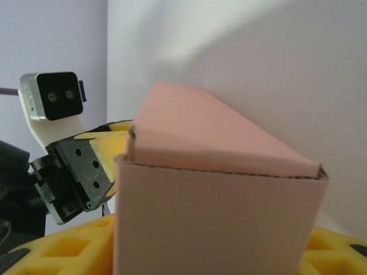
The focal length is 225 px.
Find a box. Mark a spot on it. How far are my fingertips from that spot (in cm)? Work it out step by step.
Where the fingertips would meet: at (186, 222), depth ≈ 9.4 cm
Box: at (218, 200), depth ≈ 4.9 cm
Ahead = object depth - fingertip depth = 4.9 - 9.4 = -4.5 cm
Right of the fingertips ≈ 0.6 cm
Down from the fingertips ≈ -2.2 cm
Straight-line distance = √(ahead² + right² + down²) = √((-4.5)² + 0.6² + (-2.2)²) = 5.0 cm
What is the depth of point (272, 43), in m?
0.121
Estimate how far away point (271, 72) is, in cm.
12.3
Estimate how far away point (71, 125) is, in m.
0.211
